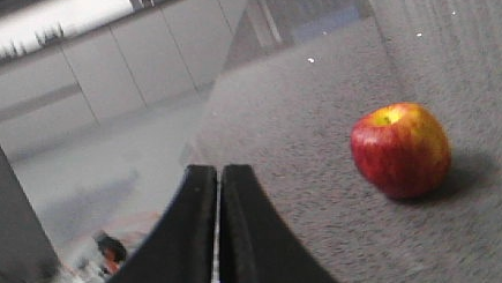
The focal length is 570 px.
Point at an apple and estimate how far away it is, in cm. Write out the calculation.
Pixel: (401, 151)
Endpoints: (381, 107), (421, 195)
Span in pixels = sqrt((421 - 381)^2 + (195 - 107)^2) = 97 px
Physical span: about 7.3 cm
Depth = focal length * physical span / span in pixels = 570 * 7.3 / 97 = 42.9 cm
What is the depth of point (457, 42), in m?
0.730
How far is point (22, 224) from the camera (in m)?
2.326
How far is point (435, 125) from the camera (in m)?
0.431
